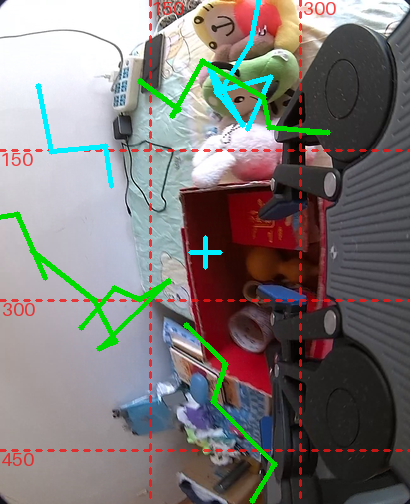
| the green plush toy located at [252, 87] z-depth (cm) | 22.9 |
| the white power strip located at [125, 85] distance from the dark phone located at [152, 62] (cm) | 10.7 |
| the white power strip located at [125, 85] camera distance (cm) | 49.2 |
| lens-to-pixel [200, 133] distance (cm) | 41.8 |
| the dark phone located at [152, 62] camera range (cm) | 43.4 |
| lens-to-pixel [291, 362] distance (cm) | 7.9 |
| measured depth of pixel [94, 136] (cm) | 56.4 |
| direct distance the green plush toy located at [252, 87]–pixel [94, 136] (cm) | 51.8 |
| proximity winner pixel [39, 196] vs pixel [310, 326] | pixel [310, 326] |
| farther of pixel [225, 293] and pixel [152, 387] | pixel [152, 387] |
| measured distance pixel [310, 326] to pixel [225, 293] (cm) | 33.6 |
